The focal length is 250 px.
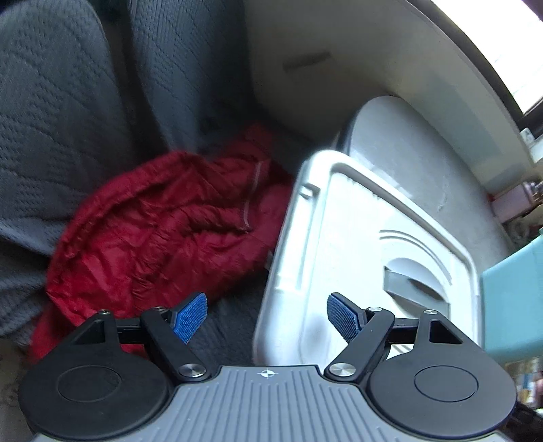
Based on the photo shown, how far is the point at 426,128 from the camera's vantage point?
0.512 meters

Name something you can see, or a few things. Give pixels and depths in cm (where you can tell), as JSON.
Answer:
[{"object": "crumpled red jacket", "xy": [163, 231], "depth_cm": 37.2}, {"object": "teal box", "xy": [512, 306]}]

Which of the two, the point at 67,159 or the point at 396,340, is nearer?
the point at 396,340

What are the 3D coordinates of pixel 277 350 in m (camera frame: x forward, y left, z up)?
(0.120, -0.005, -0.059)

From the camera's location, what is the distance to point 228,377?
59 mm

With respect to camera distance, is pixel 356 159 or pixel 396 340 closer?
pixel 396 340

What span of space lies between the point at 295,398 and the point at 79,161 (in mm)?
386

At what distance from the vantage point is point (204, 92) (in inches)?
18.89

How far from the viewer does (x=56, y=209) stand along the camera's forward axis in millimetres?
271

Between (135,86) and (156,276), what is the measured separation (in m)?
0.296

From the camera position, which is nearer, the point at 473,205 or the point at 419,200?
the point at 419,200

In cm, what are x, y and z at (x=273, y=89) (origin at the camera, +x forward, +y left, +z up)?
(65.7, -1.6, 42.1)

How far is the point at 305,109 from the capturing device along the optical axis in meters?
0.681

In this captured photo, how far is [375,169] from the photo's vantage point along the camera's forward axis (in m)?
0.286

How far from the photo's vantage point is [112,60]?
0.242 m

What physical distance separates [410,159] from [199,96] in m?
0.426

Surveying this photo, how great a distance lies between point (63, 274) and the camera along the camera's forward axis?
0.259 meters

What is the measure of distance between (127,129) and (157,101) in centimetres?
6.6
